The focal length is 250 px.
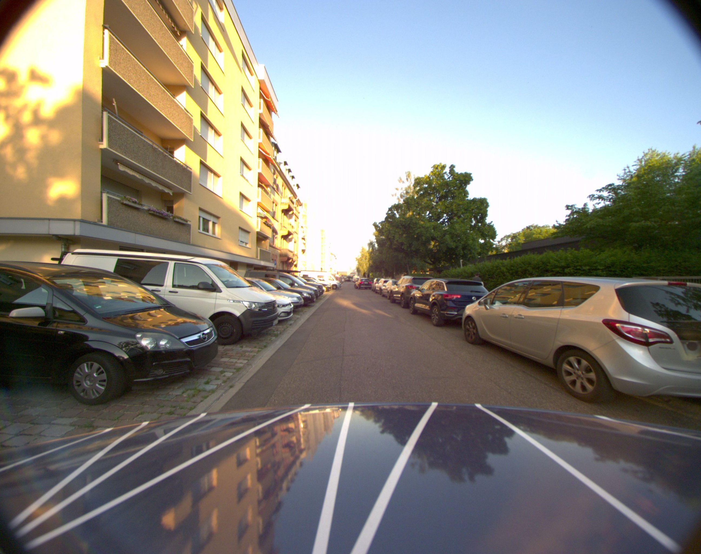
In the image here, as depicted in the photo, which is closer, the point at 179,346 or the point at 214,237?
the point at 179,346

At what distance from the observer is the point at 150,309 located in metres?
4.25

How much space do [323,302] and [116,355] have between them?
14.1 meters

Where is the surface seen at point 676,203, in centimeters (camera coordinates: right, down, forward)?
(1281, -301, 972)

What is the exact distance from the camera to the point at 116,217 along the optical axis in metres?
8.75

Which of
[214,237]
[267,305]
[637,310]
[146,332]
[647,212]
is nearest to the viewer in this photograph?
[637,310]

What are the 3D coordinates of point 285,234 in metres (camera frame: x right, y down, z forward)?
(-8.38, -5.72, 31.34)

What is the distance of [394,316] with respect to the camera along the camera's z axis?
1028cm

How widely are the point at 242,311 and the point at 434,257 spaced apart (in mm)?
24197

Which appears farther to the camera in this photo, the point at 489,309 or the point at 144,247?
the point at 144,247

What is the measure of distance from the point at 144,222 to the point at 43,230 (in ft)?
9.77

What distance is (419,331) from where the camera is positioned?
7628mm

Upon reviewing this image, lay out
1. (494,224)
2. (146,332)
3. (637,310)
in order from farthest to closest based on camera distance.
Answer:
(494,224) → (146,332) → (637,310)

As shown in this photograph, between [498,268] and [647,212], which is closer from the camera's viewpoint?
[647,212]

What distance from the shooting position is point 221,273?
6.32 meters

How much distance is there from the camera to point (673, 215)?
27.9 feet

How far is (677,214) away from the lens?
31.1 feet

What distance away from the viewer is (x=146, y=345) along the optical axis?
312 cm

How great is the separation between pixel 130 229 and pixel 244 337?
7730mm

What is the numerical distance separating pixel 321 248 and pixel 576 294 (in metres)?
59.5

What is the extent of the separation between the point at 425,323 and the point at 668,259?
877cm

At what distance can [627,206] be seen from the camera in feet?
30.3

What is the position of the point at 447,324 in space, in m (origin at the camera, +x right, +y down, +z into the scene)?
(2.86, 1.34, 7.35)
